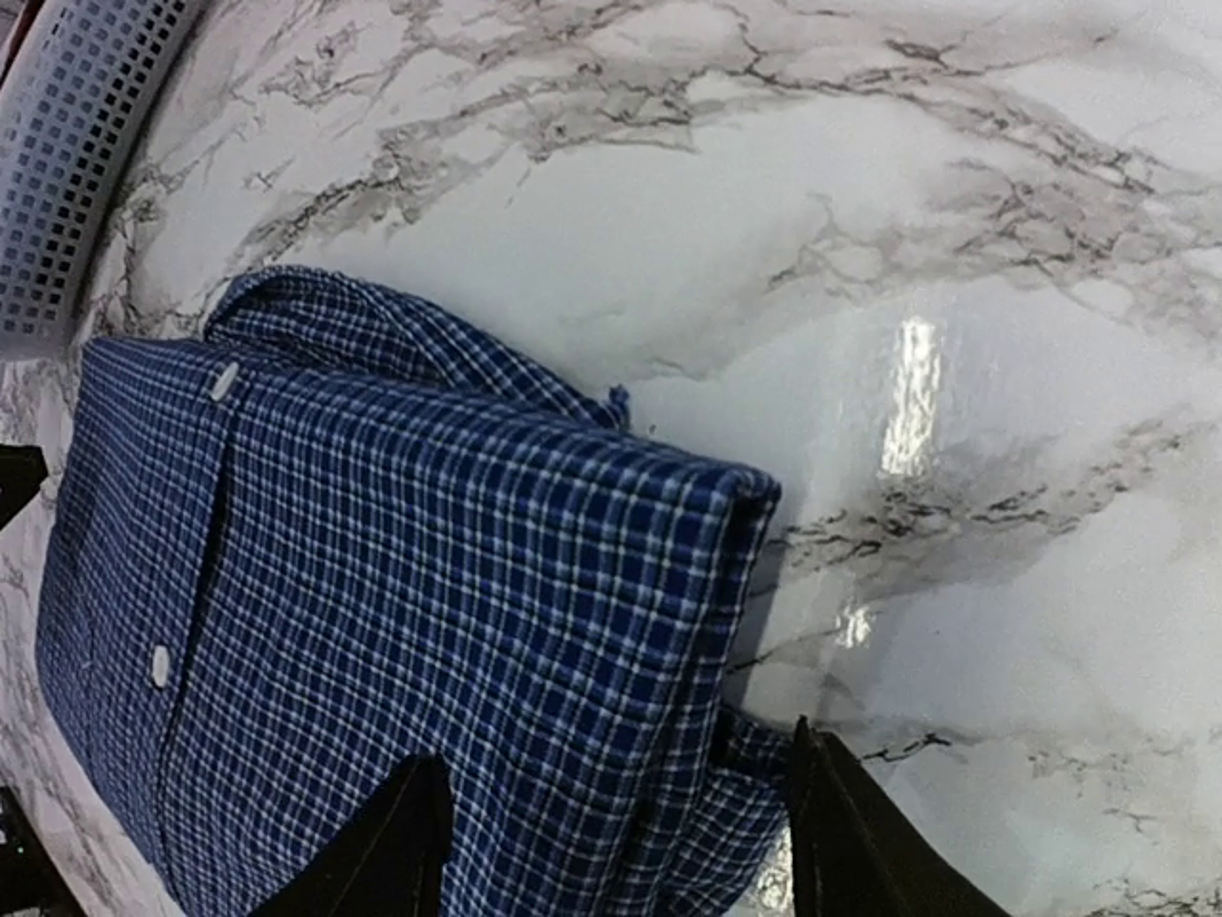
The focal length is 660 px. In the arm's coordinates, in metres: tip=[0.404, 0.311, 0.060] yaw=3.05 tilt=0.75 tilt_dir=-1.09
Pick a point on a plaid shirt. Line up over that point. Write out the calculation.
Plaid shirt: pixel (354, 543)
Where the gripper would land: (634, 764)
Gap right in the picture ≈ -0.067 m
Gap up in the picture ≈ 0.039 m
Picture right, in the arm's axes = (cos(yaw), sin(yaw)) = (cos(3.05), sin(3.05)) = (-0.996, 0.091)
Picture up, in the arm's axes = (-sin(yaw), cos(yaw)) = (-0.091, -0.996)
Move = gap right · picture right + gap up · picture up = -0.067 · (-0.996, 0.091) + 0.039 · (-0.091, -0.996) = (0.063, -0.045) m
Goal = tip + move = (0.404, 0.311) + (0.063, -0.045) = (0.467, 0.266) m
Length of the move = √(0.063² + (-0.045)²) = 0.077 m
Lined up before the move (within 0.02 m)? 0.077 ≥ 0.02, so no
